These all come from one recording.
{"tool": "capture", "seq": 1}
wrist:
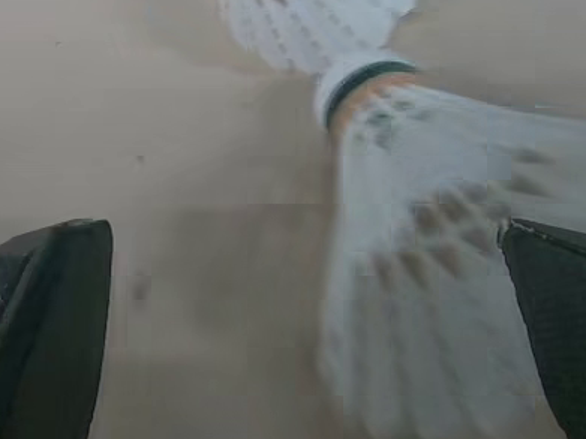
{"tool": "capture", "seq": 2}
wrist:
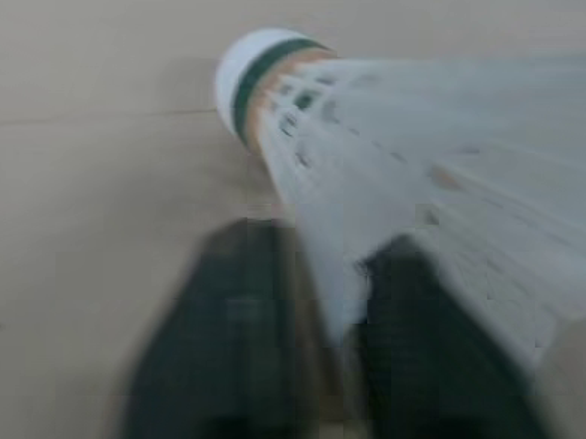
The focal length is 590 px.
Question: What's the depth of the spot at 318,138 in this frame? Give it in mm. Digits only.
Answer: 97

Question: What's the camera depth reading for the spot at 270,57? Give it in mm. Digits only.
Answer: 110

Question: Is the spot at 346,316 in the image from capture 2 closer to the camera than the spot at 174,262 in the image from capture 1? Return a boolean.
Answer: True

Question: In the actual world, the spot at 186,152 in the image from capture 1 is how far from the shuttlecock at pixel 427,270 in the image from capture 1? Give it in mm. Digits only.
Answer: 63

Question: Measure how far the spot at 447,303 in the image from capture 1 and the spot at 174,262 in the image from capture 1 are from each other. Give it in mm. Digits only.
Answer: 53

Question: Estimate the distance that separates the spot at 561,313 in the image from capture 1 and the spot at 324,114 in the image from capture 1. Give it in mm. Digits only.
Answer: 66

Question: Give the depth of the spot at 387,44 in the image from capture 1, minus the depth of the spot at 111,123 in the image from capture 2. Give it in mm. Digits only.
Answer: 37

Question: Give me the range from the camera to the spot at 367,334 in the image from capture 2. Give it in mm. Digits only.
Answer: 72

